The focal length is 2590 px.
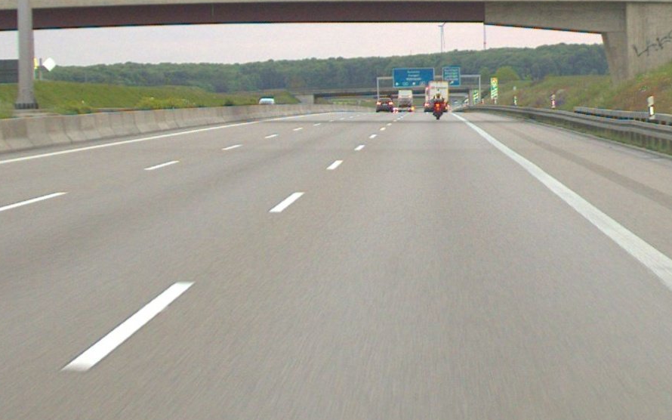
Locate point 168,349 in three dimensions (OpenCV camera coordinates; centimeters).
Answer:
(-98, 81, 1525)

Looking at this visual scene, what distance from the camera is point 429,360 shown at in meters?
14.7

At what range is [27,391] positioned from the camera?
13.1 m

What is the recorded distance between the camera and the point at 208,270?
21.5 meters

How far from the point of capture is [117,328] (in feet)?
54.3

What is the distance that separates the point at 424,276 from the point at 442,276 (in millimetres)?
147

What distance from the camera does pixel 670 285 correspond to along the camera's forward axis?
20160 mm

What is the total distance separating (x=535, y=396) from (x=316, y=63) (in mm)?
61094

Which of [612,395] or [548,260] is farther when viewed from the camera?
[548,260]

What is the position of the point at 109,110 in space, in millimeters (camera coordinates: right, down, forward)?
(-6895, -3008, 79108)

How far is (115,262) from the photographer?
2266cm

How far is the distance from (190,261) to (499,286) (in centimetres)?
378

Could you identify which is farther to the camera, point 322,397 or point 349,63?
point 349,63

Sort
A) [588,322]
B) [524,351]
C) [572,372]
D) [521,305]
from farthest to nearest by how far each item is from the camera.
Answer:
1. [521,305]
2. [588,322]
3. [524,351]
4. [572,372]

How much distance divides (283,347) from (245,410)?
2.92 metres

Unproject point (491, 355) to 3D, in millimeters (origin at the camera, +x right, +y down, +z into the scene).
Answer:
(889, 830, 14862)

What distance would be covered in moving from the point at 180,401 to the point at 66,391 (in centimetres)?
76

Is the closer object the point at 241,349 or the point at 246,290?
the point at 241,349

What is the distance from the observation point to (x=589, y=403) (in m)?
12.7

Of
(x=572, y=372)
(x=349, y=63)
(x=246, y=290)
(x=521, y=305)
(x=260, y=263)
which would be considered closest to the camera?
(x=572, y=372)

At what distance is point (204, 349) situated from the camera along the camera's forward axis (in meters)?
15.3

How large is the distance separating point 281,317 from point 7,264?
560cm

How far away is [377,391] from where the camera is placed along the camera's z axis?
1309 cm
